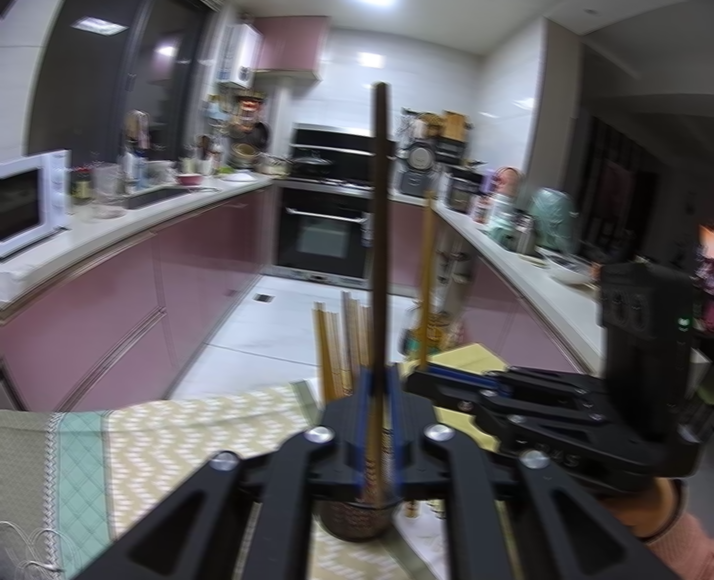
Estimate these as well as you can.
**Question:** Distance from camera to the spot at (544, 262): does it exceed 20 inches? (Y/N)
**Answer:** Y

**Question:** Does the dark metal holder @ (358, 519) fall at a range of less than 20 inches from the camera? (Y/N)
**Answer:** Y

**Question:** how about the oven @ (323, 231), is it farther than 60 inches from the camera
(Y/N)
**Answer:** Y

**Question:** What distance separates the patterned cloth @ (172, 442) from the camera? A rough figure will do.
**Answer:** 11 inches from the camera.

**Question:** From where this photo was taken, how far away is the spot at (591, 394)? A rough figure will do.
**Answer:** It's about 5 inches away.

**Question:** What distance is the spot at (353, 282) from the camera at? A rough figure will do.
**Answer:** That's 97 inches.

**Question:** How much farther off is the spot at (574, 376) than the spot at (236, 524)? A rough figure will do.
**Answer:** Just about 5 inches.

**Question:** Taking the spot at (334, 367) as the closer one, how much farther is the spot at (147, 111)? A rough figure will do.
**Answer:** The gap is 43 inches.

